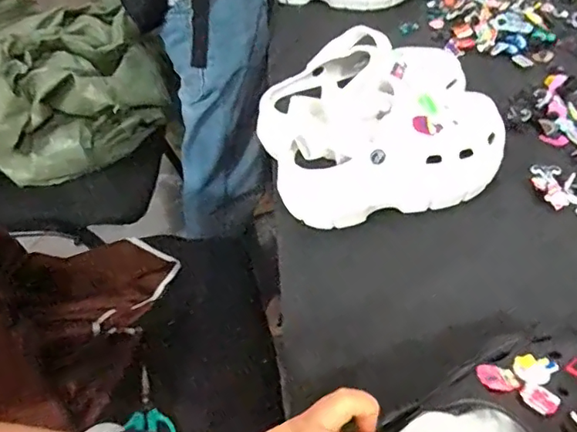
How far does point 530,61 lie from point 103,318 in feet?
2.45

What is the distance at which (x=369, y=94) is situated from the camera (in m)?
0.52

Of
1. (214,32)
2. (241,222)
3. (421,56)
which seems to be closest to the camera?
(421,56)

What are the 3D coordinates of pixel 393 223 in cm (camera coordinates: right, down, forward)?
(10.7, 0.7, 53.6)

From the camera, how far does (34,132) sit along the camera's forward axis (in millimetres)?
1068

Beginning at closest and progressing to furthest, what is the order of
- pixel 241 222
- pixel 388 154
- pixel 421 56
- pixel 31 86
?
pixel 388 154
pixel 421 56
pixel 31 86
pixel 241 222

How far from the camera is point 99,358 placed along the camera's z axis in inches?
32.87

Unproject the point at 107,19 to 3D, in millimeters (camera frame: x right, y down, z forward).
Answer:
(-436, -473, 1267)

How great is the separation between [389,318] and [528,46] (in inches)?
19.10

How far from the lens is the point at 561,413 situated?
31.4 centimetres

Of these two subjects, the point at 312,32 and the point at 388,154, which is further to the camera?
the point at 312,32

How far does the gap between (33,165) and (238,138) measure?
45.0 cm

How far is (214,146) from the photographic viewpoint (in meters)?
1.05

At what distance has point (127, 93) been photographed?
1150mm

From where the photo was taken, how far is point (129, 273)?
35.71 inches

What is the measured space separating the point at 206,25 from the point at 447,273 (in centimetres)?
57.8

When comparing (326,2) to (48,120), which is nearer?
(326,2)

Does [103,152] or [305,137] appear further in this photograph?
[103,152]

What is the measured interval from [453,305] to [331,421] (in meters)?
0.21

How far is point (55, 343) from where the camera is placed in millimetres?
797

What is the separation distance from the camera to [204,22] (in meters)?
0.85

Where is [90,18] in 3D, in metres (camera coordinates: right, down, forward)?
(-0.459, -0.457, 1.219)

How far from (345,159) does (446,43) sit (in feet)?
1.21
